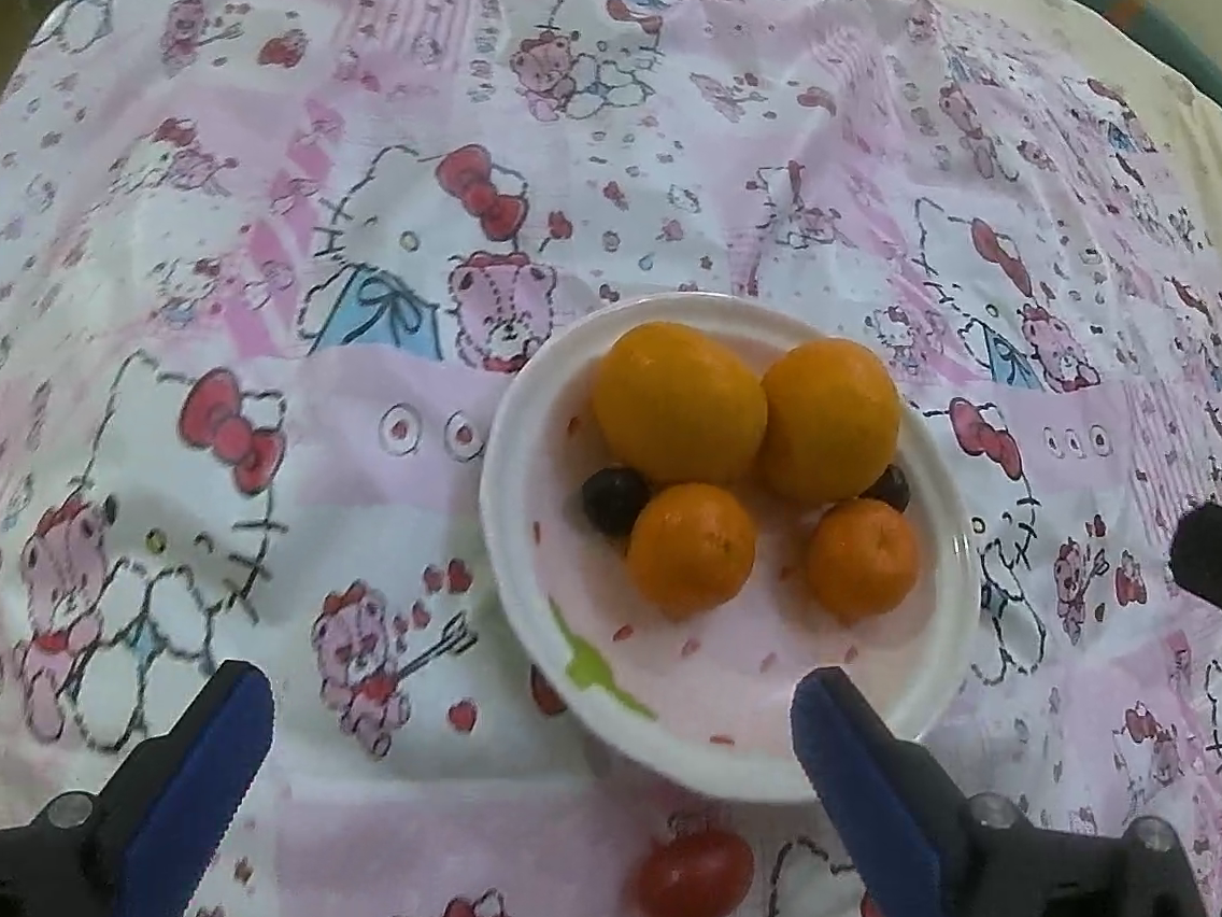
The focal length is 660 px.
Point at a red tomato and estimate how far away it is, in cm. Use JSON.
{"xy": [690, 882], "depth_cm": 16.9}
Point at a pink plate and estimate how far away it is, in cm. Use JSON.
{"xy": [690, 697], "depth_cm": 20.9}
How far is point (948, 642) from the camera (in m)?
0.211
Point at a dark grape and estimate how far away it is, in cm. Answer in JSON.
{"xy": [612, 498], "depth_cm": 22.3}
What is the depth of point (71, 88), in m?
0.232
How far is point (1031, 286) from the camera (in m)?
0.315
